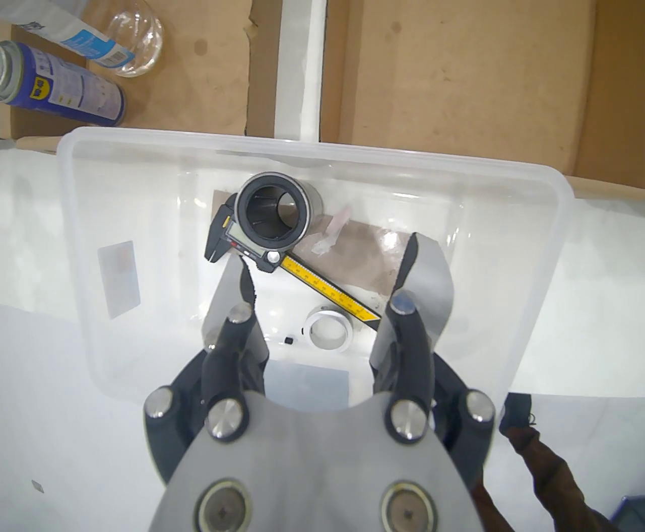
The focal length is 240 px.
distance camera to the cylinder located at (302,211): 0.153 m
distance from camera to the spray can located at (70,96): 0.167 m
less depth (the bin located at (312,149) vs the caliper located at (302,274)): The bin
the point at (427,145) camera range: 0.196 m
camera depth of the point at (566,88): 0.173 m
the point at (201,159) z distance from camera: 0.220 m
